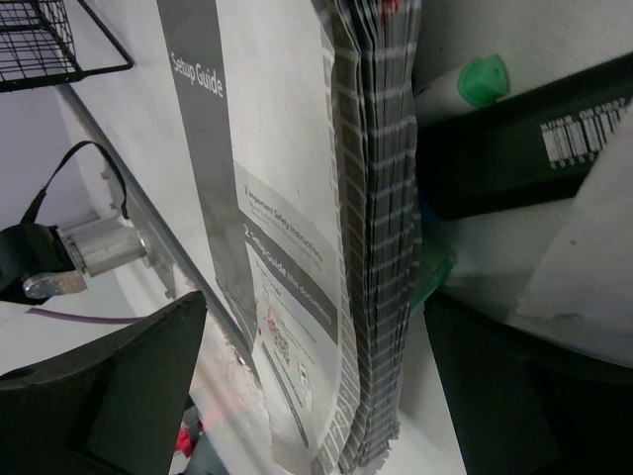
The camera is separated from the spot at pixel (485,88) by 3.9 inches.
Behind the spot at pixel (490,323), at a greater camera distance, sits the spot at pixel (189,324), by 0.9 inches.
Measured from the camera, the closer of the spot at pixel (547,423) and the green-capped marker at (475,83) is the spot at pixel (547,423).
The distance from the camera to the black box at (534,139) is 3.4 inches.
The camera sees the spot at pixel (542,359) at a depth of 3.2 inches.
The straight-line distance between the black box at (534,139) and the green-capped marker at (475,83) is 0.9 inches.
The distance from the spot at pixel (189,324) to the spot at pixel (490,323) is 3.7 inches.
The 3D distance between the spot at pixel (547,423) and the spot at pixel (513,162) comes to 2.2 inches.
